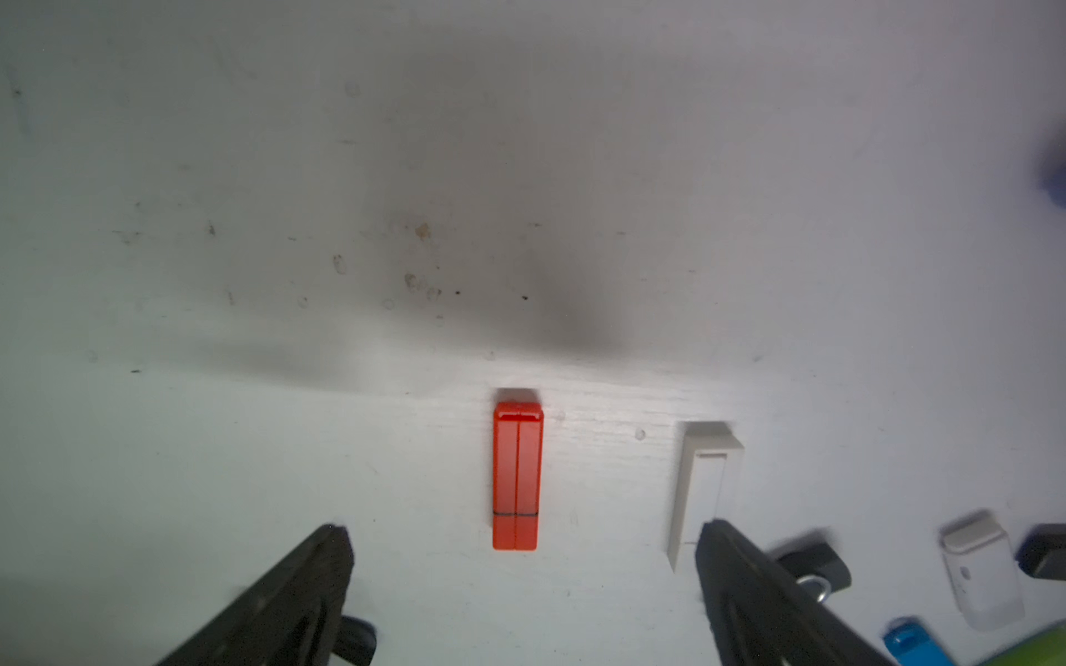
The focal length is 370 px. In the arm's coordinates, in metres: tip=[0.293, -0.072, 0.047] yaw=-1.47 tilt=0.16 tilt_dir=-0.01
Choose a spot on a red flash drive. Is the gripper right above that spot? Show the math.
Red flash drive: pixel (519, 417)
Going straight down, the gripper lands at: (527, 453)
Gap right in the picture ≈ -0.002 m
Gap up in the picture ≈ 0.012 m
Picture right, in the arm's axes = (cos(yaw), sin(yaw)) = (cos(-1.47), sin(-1.47)) = (0.101, -0.995)
Picture up, in the arm's axes = (-sin(yaw), cos(yaw)) = (0.995, 0.101)
Move = gap right * picture right + gap up * picture up = -0.002 * (0.101, -0.995) + 0.012 * (0.995, 0.101) = (0.012, 0.003) m
Goal = tip + move = (0.293, -0.072) + (0.012, 0.003) = (0.305, -0.069) m
Distance to move = sqrt(0.012^2 + 0.003^2) = 0.012 m
Lined up (within 0.02 m)? 0.012 < 0.02, so yes
